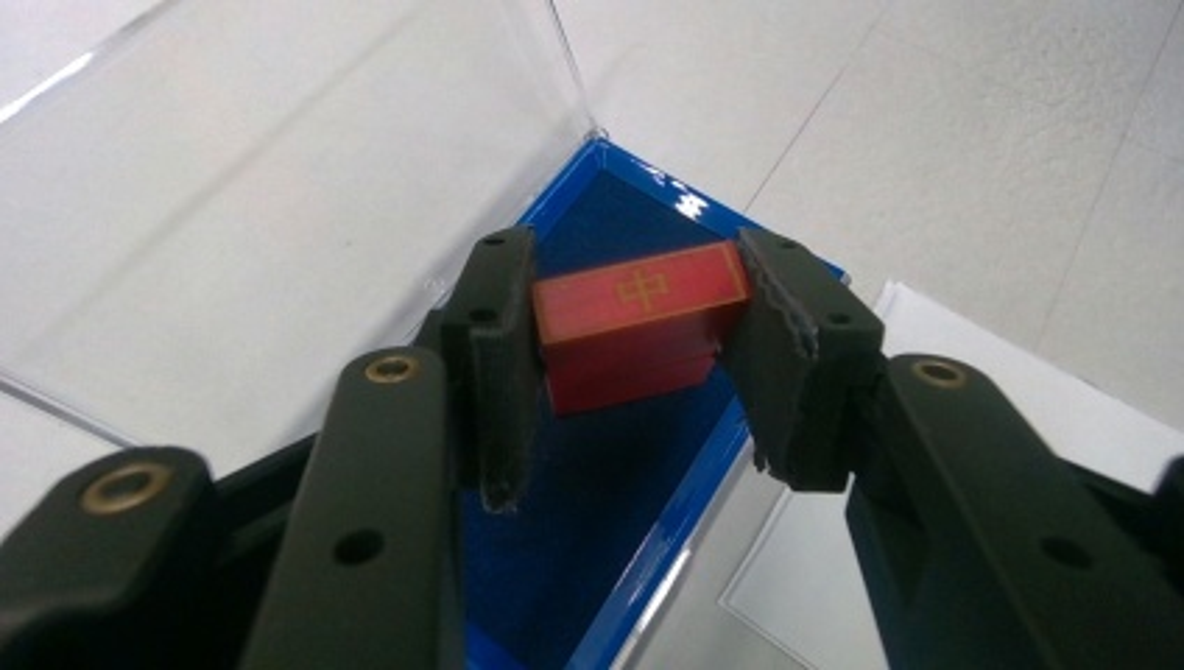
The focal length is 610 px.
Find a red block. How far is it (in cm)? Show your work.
Location: (638, 316)
Edges: (543, 349), (742, 306)
Apparent size = sqrt((742 - 543)**2 + (349 - 306)**2) = 204 px
Real size ~ 2.9 cm
Distance = focal length * real size / apparent size = 610 * 2.9 / 204 = 8.7 cm
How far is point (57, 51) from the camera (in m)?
0.213
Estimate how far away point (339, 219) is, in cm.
18.7
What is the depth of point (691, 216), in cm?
17.2
